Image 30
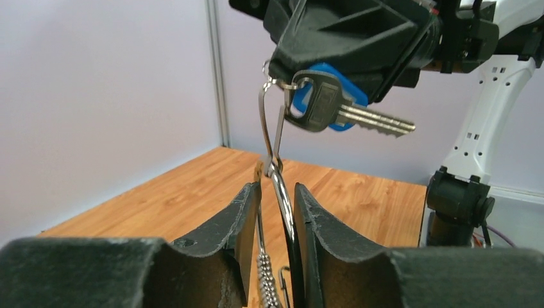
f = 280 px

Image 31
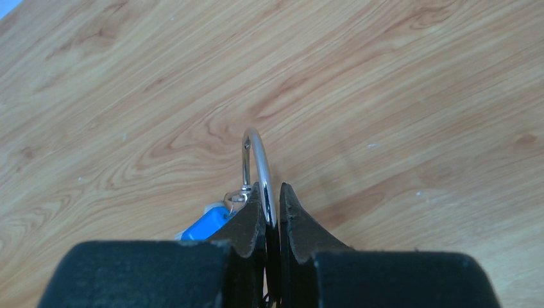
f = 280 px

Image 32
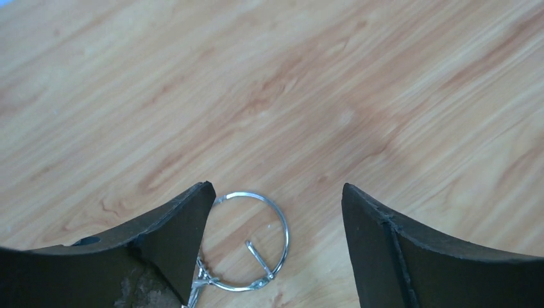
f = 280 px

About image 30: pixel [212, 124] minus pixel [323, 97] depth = 92 centimetres.
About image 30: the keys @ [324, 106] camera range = 11 centimetres.
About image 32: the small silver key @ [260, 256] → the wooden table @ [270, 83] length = 17 centimetres.
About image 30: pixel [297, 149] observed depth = 97 centimetres.
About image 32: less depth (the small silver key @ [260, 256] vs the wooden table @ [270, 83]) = The small silver key.
